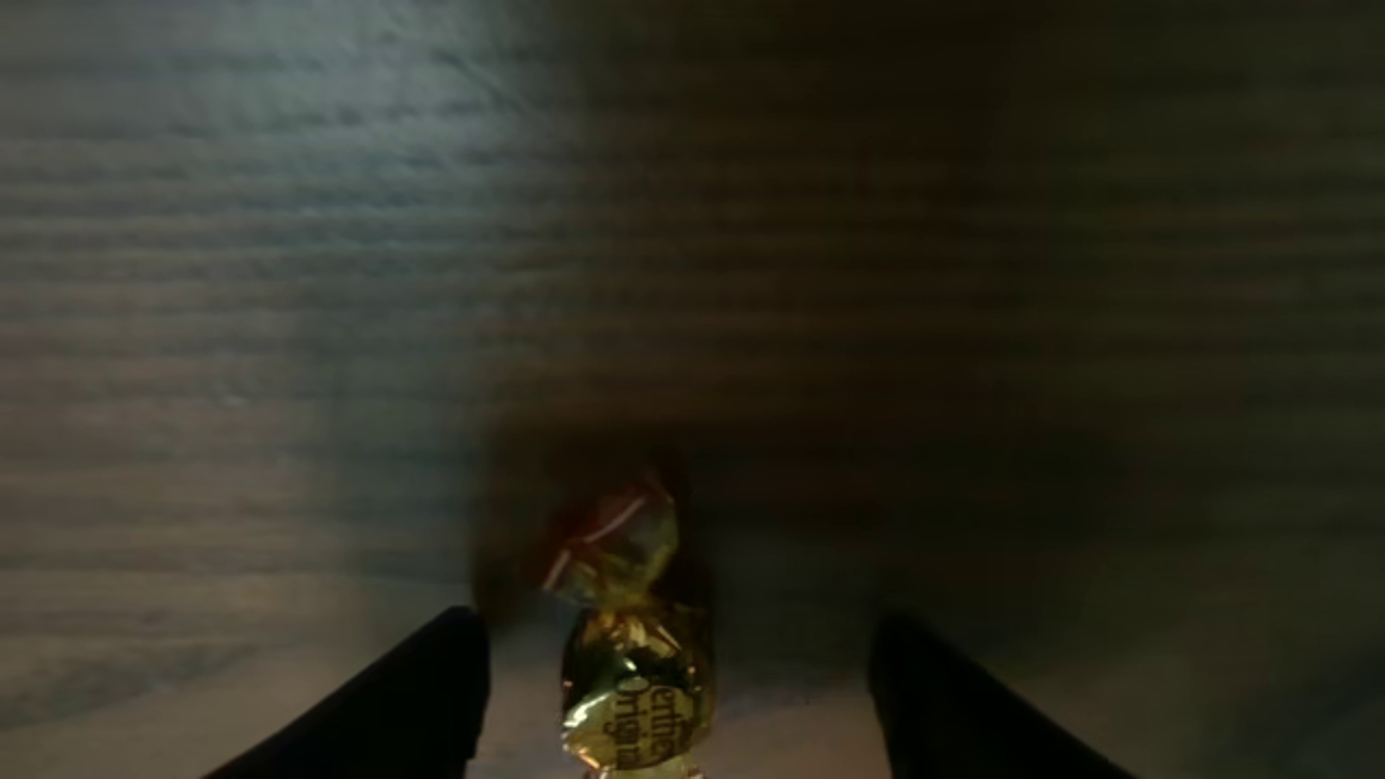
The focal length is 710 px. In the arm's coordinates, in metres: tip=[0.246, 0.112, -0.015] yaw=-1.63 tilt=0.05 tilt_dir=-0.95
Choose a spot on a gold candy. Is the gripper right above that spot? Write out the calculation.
Gold candy: at (628, 645)
Where the gripper would land: (690, 613)
Offset right in the image ≈ -0.007 m
Offset up in the image ≈ 0.006 m, after correcting for the viewing angle (in raw pixels, the point is below the landing spot)
Image right, in the arm's axes = (cos(yaw), sin(yaw)) = (cos(-1.63), sin(-1.63)) = (-0.059, -0.998)
Image up, in the arm's axes = (-sin(yaw), cos(yaw)) = (0.998, -0.059)
Move = offset right × image right + offset up × image up = -0.007 × (-0.059, -0.998) + 0.006 × (0.998, -0.059) = (0.006, 0.007) m
Target = tip + move = (0.246, 0.112) + (0.006, 0.007) = (0.252, 0.119) m
Distance to move = √(0.006² + 0.007²) = 0.009 m
Lined up (within 0.02 m)? 0.009 < 0.02, so yes
